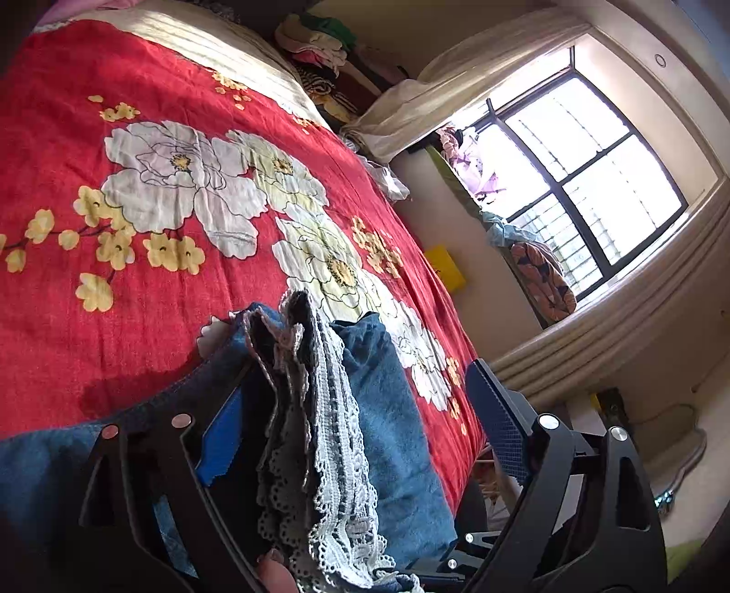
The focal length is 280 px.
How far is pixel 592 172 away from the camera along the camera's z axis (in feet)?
5.415

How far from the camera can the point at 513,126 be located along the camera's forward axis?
204.6 centimetres

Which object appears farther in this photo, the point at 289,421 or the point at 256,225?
the point at 256,225

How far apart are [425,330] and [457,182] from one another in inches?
63.23

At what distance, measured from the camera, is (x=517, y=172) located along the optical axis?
6.763 ft

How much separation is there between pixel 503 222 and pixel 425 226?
518 mm

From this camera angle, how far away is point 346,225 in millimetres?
386

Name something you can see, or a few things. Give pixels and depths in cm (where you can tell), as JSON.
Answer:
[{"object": "lace hem", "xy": [329, 434]}, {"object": "denim", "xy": [388, 411], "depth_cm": 19.5}, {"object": "bedspread", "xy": [114, 319]}, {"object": "window", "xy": [593, 174]}]

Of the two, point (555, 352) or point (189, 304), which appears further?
point (555, 352)

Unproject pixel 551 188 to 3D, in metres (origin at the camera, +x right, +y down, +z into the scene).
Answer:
(1.585, -0.872, 1.878)

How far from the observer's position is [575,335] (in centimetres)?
115.1

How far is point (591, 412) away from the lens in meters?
1.121

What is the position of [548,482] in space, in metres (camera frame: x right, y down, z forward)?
(0.043, 0.045, 0.044)

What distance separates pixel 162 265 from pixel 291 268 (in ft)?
0.380

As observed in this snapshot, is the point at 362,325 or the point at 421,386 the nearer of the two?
the point at 362,325

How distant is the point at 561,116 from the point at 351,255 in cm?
282.6

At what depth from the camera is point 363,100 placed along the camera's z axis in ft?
4.902

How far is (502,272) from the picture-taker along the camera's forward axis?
60.78 inches
